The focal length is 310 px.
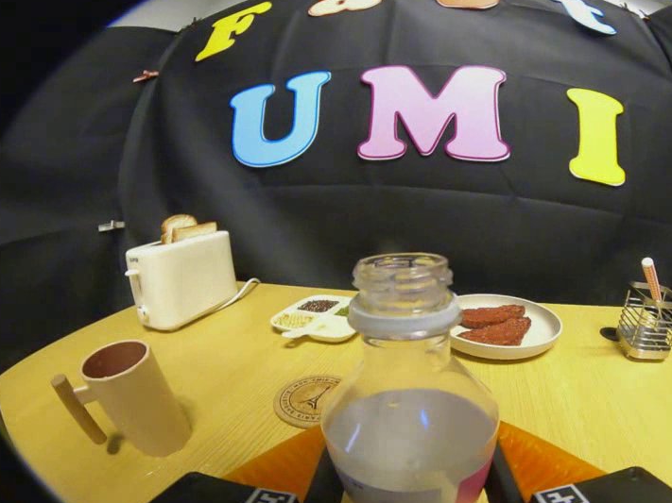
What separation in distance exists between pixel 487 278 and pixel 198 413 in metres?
0.618

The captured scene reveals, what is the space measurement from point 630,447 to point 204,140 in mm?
1142

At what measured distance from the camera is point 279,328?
0.447 m

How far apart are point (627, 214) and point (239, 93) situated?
3.610 ft

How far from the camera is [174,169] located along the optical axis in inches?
35.35

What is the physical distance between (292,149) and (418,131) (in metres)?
0.307

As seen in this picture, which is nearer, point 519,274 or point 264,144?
point 519,274

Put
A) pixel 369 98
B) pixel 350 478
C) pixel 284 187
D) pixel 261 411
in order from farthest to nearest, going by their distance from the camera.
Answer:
1. pixel 284 187
2. pixel 369 98
3. pixel 261 411
4. pixel 350 478

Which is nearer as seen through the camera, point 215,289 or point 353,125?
point 215,289

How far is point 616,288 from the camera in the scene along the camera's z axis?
504mm

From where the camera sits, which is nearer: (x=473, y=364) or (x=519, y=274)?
(x=473, y=364)

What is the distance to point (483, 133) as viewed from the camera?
582 mm

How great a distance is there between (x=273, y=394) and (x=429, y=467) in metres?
0.260

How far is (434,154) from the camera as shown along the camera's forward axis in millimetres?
627

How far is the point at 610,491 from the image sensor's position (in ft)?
0.105

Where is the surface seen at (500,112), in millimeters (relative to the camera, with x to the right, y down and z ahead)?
(334, -377, 561)

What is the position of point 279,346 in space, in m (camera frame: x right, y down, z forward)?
(-0.082, 0.143, 0.399)

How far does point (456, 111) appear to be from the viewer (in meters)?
0.595

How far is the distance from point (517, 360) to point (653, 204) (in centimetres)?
63.2

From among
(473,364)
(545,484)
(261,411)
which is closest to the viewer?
(545,484)

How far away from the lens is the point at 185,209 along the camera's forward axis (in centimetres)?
89.5

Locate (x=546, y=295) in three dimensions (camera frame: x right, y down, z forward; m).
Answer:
(0.470, 0.105, 0.574)

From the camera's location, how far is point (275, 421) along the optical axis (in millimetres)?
243
